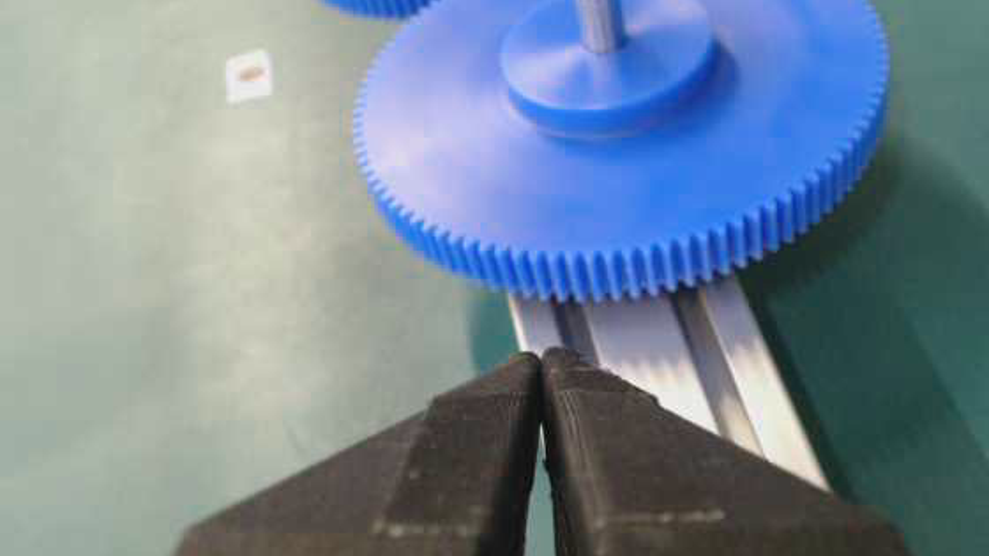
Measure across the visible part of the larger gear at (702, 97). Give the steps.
Real size: about 14.5 cm
Opposite edges: (362, 170), (887, 59)
Size in the image = sqrt((887 - 362)^2 + (170 - 59)^2) = 537 px
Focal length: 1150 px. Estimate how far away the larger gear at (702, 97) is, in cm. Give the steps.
Depth = focal length * real size / size in the image = 1150 * 14.5 / 537 = 31.1 cm
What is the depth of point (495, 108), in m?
0.322
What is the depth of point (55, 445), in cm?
34.3
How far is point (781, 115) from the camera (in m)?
0.299
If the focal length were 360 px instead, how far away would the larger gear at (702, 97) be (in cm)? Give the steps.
Depth = focal length * real size / size in the image = 360 * 14.5 / 537 = 9.7 cm
